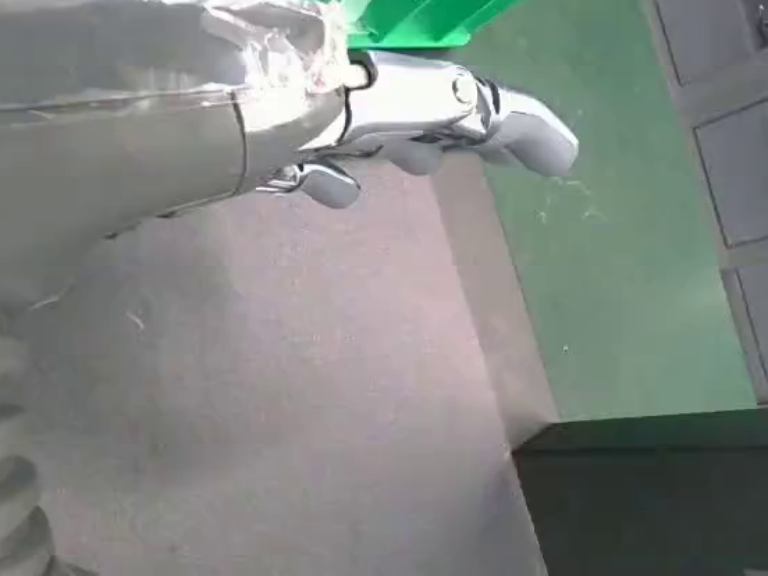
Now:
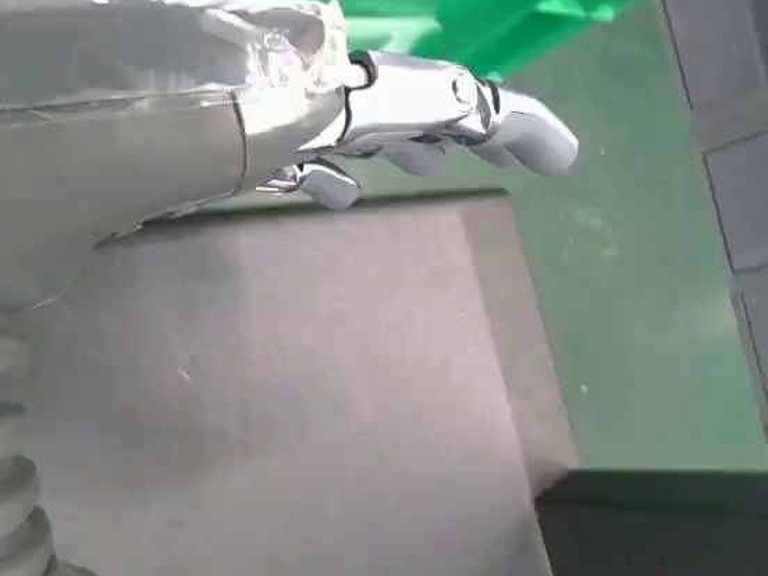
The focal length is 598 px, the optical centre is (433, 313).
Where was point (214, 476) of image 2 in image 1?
[177, 424]
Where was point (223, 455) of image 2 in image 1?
[185, 403]
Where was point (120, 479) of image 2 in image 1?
[77, 424]
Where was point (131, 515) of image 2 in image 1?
[90, 460]
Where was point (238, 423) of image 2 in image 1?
[200, 372]
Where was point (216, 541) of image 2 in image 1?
[180, 488]
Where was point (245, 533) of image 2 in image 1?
[210, 480]
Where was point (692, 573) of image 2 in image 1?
[667, 515]
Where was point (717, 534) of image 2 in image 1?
[690, 474]
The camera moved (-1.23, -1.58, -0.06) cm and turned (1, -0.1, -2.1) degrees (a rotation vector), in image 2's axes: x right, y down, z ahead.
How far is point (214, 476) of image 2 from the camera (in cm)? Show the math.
In image 1: (177, 424)
Lens distortion: small
With the camera's turn undone = (177, 424) rotated by (-1, 0.1, 2.1) degrees = (173, 425)
Parallax in y = 425 − 476 = -51 px
Pixels from centre = 425 − 313 = 112 px
Depth = (focal length × move down − pixels from centre × move ahead) ÷ parallax = (598 × (-1.58) − 112 × (-0.06)) ÷ (-51) = (-944.84 − (-6.72)) ÷ (-51) = -938.12 ÷ (-51) = 18.4 cm
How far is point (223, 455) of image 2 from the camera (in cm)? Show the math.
In image 1: (185, 403)
Lens distortion: small
With the camera's turn undone = (185, 403) rotated by (-1, 0.1, 2.1) degrees = (182, 404)
Parallax in y = 404 − 455 = -51 px
Pixels from centre = 404 − 313 = 91 px
Depth = (focal length × move down − pixels from centre × move ahead) ÷ parallax = (598 × (-1.58) − 91 × (-0.06)) ÷ (-51) = (-944.84 − (-5.46)) ÷ (-51) = -939.38 ÷ (-51) = 18.4 cm
